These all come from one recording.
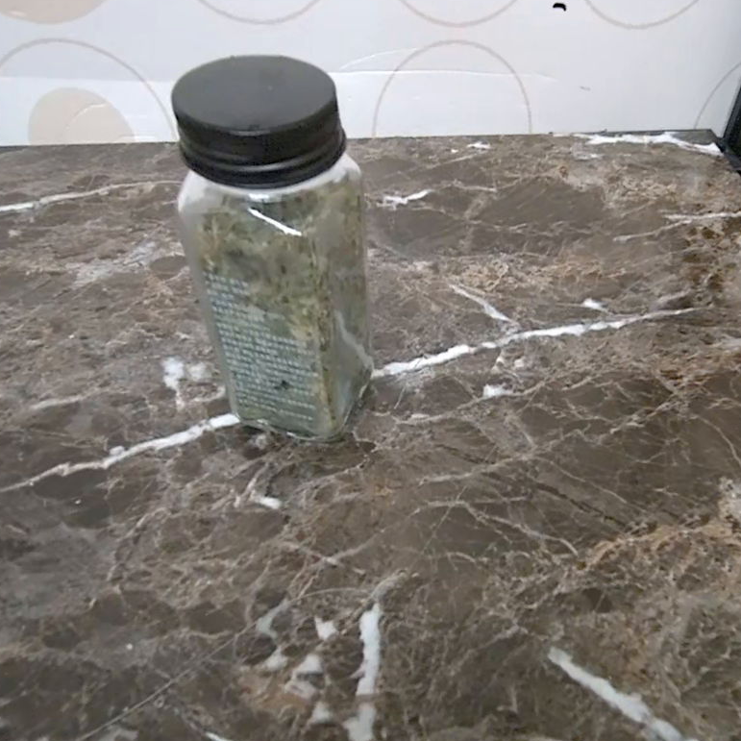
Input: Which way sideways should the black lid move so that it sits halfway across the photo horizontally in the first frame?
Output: right
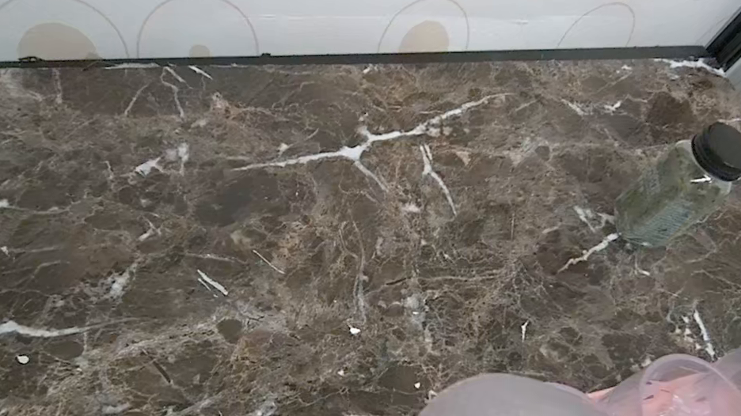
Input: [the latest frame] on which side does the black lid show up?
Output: right
